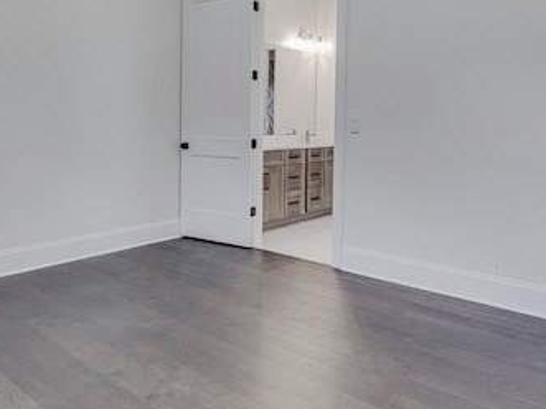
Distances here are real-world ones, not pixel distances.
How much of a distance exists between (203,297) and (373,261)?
132 centimetres

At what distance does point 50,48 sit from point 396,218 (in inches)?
112

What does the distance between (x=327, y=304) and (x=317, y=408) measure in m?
1.17

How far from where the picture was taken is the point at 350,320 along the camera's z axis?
9.74 ft

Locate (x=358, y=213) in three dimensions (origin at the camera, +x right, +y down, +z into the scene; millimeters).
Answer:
(601, 50, 3791)

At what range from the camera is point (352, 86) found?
3.70 metres

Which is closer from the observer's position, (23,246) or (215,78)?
(23,246)

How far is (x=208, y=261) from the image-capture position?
3995mm

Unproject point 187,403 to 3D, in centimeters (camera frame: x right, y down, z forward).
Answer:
(-36, 78, 200)

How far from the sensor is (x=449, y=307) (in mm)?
3287

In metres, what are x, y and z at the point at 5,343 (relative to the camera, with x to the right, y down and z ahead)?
(-1.35, 0.71, 2.35)

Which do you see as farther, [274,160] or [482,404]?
[274,160]

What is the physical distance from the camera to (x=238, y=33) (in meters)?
4.20

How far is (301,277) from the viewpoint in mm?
3705

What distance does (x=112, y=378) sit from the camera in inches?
83.8

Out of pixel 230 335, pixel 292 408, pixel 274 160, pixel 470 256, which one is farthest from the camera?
pixel 274 160

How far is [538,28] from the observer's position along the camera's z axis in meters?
3.02

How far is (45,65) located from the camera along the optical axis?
11.1ft

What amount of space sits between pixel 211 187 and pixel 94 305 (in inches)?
73.6

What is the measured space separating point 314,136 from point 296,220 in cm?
129

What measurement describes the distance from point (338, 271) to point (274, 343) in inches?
55.0

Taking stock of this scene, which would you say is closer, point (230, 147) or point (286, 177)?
point (230, 147)

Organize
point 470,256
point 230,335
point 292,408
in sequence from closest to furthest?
point 292,408, point 230,335, point 470,256
